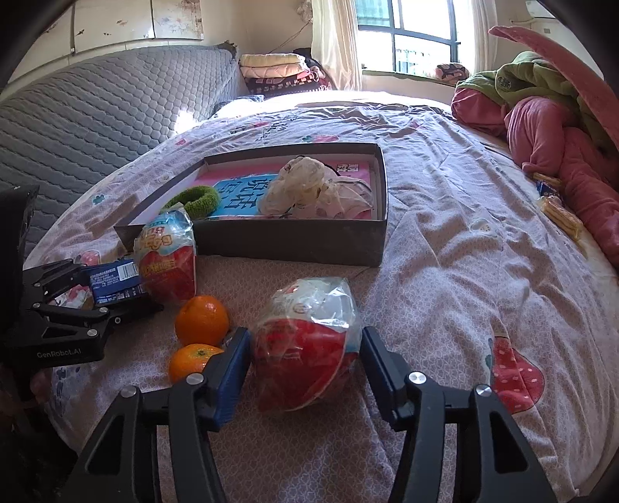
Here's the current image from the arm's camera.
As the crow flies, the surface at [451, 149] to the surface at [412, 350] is 0.45 metres.
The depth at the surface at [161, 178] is 0.37 metres.
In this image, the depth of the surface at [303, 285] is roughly 0.11 metres.
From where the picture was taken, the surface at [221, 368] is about 0.08 metres away.
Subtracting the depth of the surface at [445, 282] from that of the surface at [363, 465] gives -0.07 metres.
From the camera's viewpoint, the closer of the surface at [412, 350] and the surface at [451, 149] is the surface at [412, 350].
